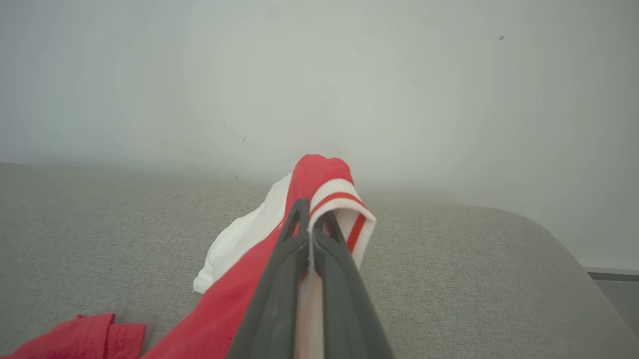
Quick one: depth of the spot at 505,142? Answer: 39.8 cm
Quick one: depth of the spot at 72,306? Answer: 20.4 cm
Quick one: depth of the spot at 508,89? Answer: 35.0 cm
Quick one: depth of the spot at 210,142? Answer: 45.3 cm
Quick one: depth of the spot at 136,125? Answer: 44.5 cm
